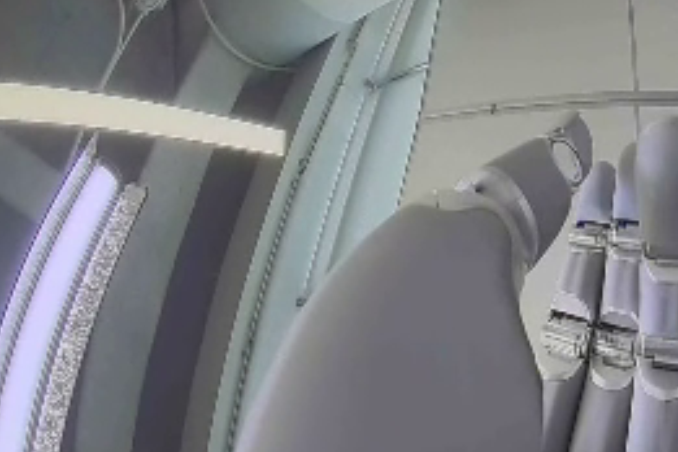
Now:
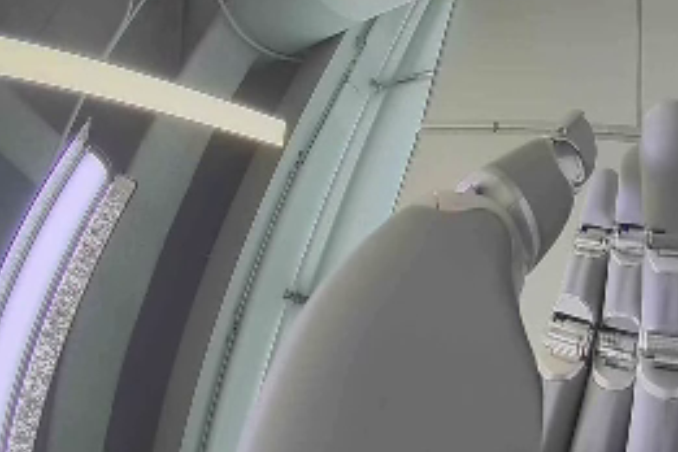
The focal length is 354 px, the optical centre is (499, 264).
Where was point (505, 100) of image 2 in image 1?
[501, 81]
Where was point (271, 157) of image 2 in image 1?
[273, 167]
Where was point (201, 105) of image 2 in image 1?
[199, 124]
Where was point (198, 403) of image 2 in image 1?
[219, 421]
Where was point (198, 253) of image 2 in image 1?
[207, 272]
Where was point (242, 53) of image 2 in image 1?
[236, 69]
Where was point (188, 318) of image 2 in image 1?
[202, 338]
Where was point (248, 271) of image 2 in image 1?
[258, 283]
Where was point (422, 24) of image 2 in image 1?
[411, 19]
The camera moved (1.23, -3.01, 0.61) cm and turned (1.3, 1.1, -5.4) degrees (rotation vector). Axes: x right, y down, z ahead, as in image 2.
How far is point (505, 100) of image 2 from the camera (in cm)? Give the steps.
Same point in image 1: (501, 81)
Lens distortion: too large to triangulate
Depth by eye ≈ 136.9 cm
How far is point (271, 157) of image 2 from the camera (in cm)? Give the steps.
Same point in image 1: (273, 167)
Lens distortion: too large to triangulate
Depth by eye ≈ 155.4 cm
